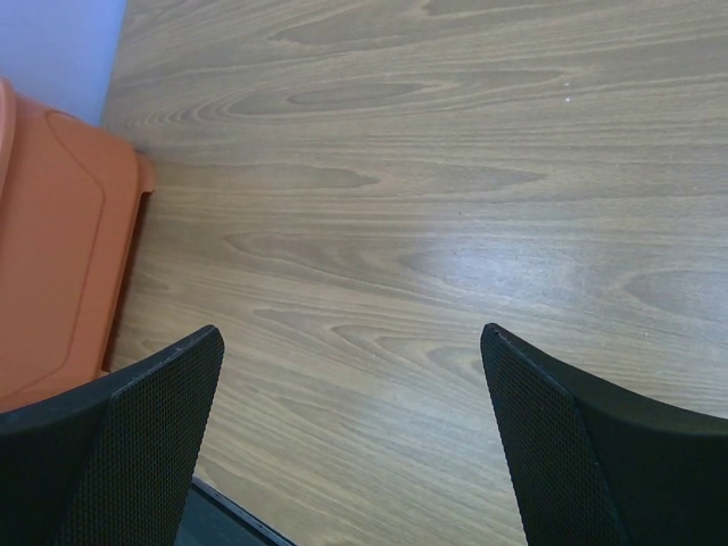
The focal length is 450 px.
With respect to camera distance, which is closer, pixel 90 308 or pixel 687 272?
pixel 687 272

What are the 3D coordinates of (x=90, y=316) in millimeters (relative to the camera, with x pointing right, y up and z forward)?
(-327, -49, 523)

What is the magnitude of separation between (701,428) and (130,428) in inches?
4.02

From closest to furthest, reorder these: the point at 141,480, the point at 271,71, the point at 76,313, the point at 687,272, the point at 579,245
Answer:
the point at 141,480
the point at 687,272
the point at 579,245
the point at 271,71
the point at 76,313

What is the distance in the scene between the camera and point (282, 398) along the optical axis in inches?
15.81

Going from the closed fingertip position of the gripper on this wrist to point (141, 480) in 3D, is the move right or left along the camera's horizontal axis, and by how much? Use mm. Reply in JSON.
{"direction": "left", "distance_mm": 43}

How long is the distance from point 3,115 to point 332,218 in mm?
332

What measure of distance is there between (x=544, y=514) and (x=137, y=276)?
57.2 centimetres

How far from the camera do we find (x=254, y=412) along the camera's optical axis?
41.9 centimetres

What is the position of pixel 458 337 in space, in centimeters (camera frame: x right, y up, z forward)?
(6.5, -4.4, 31.8)

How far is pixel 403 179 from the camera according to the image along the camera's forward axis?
361mm

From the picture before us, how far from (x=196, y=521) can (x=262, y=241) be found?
283 millimetres

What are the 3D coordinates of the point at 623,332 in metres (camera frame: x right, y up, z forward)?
(0.152, -0.034, 0.262)

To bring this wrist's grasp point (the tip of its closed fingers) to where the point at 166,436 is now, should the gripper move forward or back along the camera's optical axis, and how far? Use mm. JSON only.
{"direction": "back", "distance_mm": 41}

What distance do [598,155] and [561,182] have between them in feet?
0.089

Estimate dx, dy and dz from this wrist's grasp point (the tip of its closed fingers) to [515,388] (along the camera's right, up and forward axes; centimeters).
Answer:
(4.5, -1.0, -3.3)

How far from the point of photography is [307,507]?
14.63 inches

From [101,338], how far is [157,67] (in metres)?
0.369

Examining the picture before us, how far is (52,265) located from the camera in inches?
18.79

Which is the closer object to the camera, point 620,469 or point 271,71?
point 620,469

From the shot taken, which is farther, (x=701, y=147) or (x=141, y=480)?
(x=701, y=147)

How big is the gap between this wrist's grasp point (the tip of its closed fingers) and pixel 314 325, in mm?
248

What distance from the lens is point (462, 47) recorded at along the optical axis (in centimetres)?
34.8

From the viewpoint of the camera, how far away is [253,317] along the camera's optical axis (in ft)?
1.433

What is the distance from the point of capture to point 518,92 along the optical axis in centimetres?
31.8

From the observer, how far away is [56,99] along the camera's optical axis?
679mm

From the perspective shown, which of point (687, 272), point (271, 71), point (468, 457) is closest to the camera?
point (687, 272)
